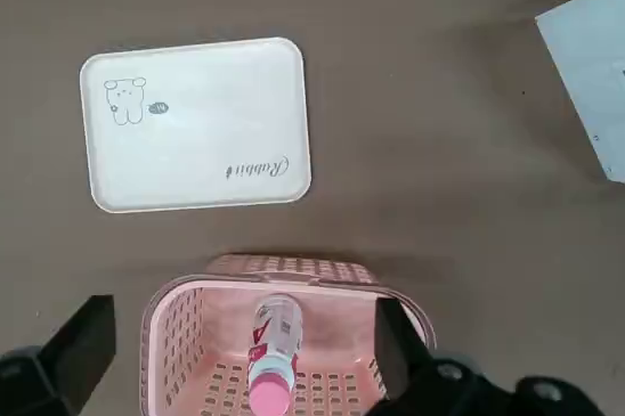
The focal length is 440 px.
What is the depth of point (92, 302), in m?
0.13
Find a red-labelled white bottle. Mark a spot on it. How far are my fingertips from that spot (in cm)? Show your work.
Where the fingertips would meet: pixel (247, 303), depth ≈ 15.6 cm
Red-labelled white bottle: pixel (274, 355), depth ≈ 45.4 cm
Forward = object depth − fingertip depth = 45.4 − 15.6 = 29.8 cm
Right of the fingertips ≈ 1.1 cm
Down from the fingertips ≈ 15.0 cm
Distance = √(forward² + right² + down²) = √(29.8² + 1.1² + 15.0²) = 33.4 cm
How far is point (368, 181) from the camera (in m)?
0.60
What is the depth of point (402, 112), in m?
0.59
